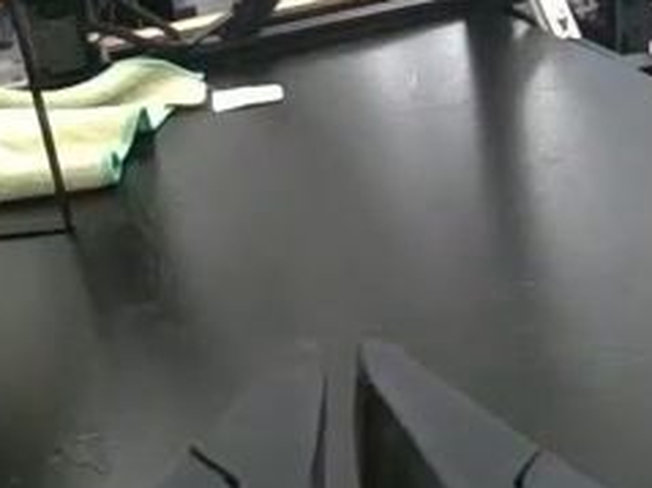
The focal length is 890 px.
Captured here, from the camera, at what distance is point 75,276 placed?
45.1 cm

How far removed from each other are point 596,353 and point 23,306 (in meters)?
0.27

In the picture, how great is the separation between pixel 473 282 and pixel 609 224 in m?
0.08

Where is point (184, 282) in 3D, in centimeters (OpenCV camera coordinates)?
(-7.1, 1.9, 43.3)

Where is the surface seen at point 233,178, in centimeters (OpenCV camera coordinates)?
(-5.7, -4.0, 53.2)

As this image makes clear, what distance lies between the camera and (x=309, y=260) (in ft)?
1.43

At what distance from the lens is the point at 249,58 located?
2.389 feet

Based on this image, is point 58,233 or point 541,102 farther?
point 541,102

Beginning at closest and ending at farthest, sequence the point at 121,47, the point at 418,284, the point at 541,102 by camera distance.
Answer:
1. the point at 418,284
2. the point at 541,102
3. the point at 121,47

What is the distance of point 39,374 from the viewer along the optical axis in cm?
38.0

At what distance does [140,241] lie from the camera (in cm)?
47.6

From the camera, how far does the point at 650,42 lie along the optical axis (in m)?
0.84

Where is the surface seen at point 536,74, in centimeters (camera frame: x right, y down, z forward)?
(14.2, -11.5, 61.3)

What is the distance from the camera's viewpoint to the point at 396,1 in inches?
30.90

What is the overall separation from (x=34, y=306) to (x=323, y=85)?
0.996ft

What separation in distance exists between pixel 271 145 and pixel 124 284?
0.549ft

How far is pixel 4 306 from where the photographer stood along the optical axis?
432 mm

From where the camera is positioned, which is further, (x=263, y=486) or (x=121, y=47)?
(x=121, y=47)

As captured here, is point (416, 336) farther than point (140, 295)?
No

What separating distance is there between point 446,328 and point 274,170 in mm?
196

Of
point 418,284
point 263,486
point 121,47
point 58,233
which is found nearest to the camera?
point 263,486

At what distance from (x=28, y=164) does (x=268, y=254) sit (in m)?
0.19

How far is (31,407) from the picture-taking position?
1.178ft
